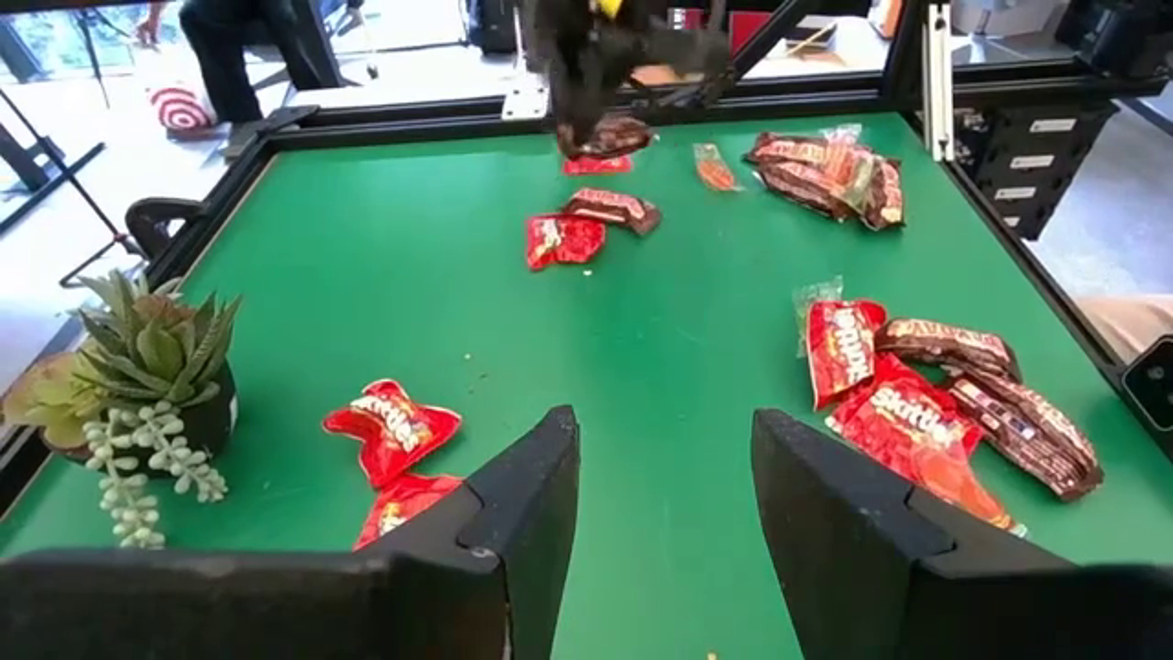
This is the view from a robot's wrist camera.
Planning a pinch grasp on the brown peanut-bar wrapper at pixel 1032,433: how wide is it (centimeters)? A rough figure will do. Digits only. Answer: 4
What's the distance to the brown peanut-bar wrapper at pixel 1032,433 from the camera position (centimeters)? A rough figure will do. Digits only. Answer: 34
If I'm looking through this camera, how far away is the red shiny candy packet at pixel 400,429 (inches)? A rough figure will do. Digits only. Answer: 15
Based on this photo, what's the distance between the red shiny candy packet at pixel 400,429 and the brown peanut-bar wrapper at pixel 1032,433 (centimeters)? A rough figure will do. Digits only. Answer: 38
